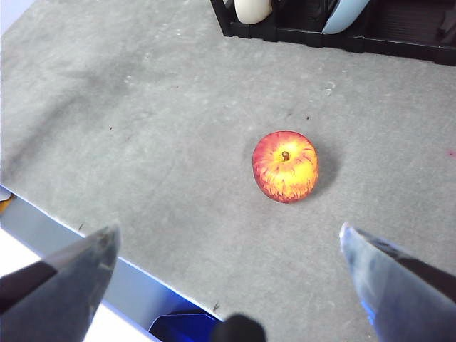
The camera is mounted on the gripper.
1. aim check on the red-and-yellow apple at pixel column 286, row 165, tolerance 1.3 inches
No
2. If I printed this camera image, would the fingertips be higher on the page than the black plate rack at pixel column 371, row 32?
No
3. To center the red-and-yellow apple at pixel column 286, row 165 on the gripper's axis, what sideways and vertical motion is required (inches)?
2.0 to the right, then 1.5 down
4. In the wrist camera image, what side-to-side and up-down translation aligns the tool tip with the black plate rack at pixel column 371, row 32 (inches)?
7.2 to the right, then 3.5 up
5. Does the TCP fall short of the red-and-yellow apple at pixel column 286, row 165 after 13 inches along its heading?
No
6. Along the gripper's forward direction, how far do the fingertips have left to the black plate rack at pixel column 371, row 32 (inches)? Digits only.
13.8
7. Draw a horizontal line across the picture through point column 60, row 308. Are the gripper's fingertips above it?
Yes
